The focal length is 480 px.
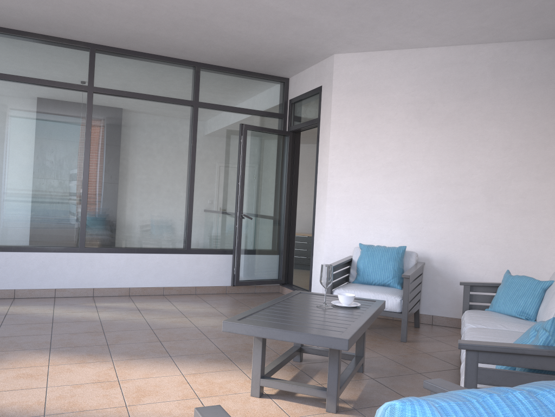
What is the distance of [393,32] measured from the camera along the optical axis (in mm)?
4720

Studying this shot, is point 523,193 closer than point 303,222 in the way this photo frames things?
Yes

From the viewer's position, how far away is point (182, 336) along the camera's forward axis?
4.04 meters

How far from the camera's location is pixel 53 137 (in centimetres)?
539

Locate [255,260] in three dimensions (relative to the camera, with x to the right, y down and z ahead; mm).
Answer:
(-287, 668, 6137)

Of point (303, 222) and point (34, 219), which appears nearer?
point (34, 219)

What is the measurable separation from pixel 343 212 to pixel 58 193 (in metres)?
3.21

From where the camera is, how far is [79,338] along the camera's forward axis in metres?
3.83

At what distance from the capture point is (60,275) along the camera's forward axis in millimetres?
5384

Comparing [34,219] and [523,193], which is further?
[34,219]

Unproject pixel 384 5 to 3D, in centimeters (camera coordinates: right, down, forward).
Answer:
(91, -174, 411)

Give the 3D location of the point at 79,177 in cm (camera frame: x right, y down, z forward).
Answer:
(-226, -35, 550)

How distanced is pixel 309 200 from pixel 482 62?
19.7ft

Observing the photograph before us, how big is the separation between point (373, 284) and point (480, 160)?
5.45 ft

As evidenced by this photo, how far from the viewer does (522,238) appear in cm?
471

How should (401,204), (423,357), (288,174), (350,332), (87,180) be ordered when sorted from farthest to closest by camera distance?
1. (288,174)
2. (87,180)
3. (401,204)
4. (423,357)
5. (350,332)

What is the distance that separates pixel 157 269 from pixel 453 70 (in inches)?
158

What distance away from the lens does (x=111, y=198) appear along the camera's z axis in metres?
5.65

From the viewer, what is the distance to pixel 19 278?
205 inches

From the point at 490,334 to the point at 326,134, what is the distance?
10.3 ft

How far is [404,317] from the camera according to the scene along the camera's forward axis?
424 centimetres

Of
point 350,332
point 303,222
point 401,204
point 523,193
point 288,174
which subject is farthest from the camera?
point 303,222

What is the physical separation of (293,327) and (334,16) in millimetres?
3019
